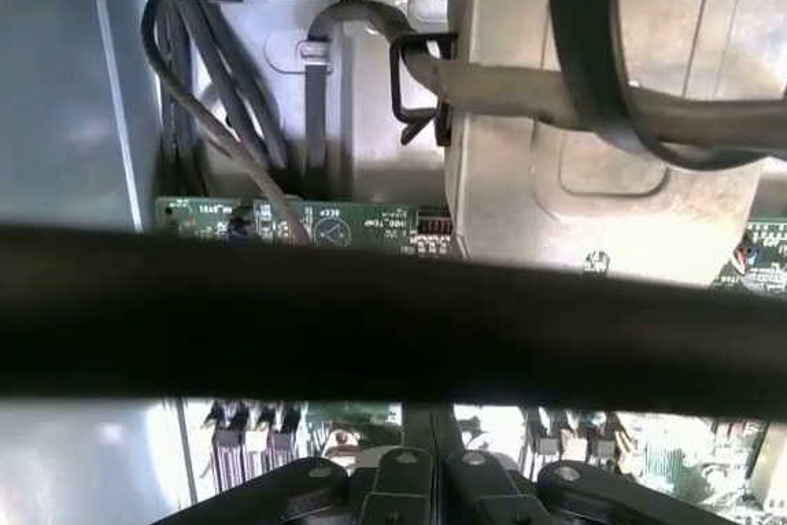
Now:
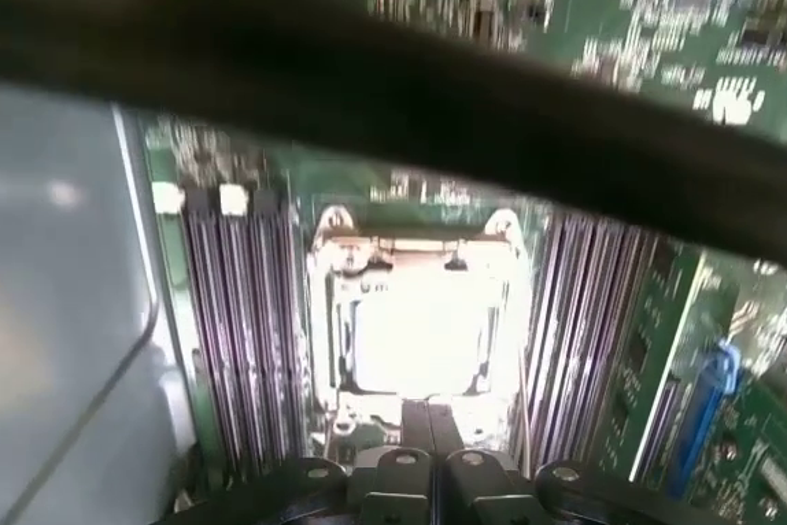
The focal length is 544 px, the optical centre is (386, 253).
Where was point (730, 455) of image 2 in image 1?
out of view
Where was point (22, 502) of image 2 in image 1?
out of view
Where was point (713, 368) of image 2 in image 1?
out of view
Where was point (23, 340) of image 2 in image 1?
out of view
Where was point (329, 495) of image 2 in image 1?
on the gripper
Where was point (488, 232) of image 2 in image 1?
hidden
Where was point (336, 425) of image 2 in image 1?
out of view
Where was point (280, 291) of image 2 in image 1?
hidden
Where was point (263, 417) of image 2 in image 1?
out of view
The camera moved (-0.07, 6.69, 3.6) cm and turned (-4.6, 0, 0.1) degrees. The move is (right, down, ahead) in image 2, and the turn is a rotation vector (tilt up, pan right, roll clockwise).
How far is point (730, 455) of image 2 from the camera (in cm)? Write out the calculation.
Same point in image 1: out of view, so can't triangulate
Estimated depth ≈ 19.1 cm
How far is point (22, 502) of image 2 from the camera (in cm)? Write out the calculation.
Same point in image 1: out of view, so can't triangulate
Estimated depth ≈ 12.7 cm
